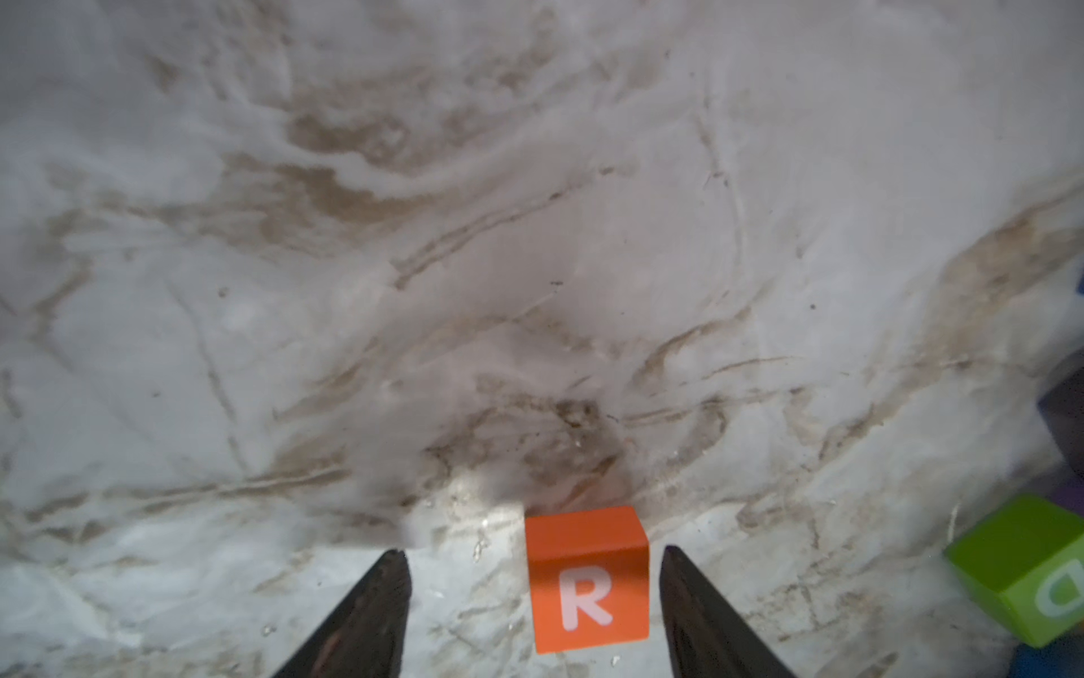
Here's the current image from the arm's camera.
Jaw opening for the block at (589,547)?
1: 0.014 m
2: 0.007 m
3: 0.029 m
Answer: 3: 0.029 m
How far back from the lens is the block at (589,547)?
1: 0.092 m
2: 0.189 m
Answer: 1: 0.092 m
